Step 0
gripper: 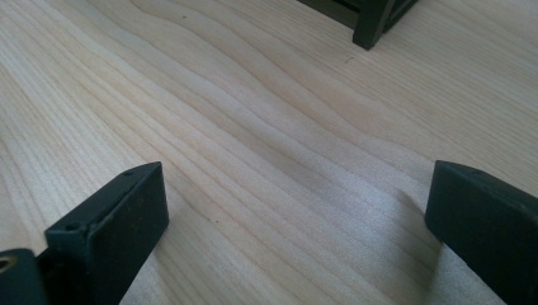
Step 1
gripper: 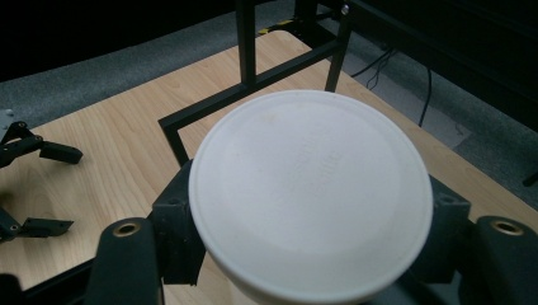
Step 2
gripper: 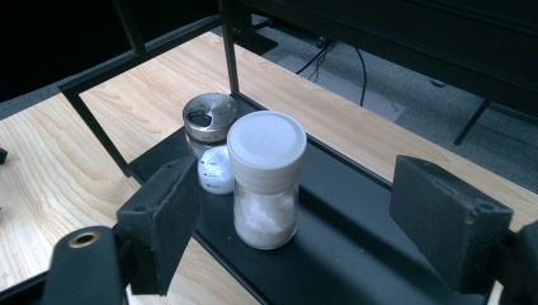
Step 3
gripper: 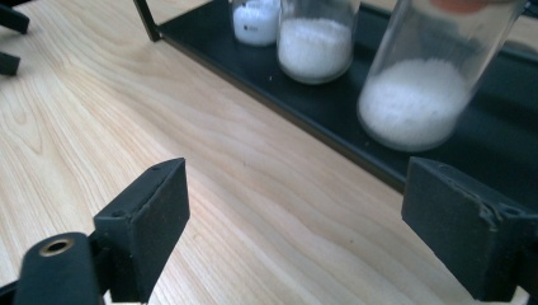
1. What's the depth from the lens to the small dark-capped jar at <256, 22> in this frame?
26.2 cm.
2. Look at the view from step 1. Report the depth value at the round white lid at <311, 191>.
7.2 cm.
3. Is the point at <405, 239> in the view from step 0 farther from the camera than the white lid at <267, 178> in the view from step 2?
No.
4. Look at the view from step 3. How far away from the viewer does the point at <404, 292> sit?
14.8 cm.
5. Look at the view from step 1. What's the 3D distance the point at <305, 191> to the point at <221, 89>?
39.9 cm.
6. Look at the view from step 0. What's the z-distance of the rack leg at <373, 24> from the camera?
11.6 cm.
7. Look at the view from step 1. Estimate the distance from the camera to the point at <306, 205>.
7.0 cm.
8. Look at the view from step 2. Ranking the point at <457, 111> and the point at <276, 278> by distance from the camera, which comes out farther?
The point at <457, 111>.
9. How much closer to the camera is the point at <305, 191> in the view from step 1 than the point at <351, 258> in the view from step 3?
8.9 cm.
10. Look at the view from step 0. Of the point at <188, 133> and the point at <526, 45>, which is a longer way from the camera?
The point at <526, 45>.
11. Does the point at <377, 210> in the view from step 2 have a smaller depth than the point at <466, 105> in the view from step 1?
Yes.
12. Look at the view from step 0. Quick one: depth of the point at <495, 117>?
11.0 cm.
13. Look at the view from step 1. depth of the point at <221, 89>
44.5 cm.
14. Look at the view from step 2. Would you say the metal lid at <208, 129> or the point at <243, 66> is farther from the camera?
The point at <243, 66>.
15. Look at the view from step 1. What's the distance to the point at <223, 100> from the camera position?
23.0 cm.
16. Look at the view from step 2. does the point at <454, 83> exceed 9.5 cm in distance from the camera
Yes.
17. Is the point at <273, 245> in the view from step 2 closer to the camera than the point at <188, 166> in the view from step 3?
No.
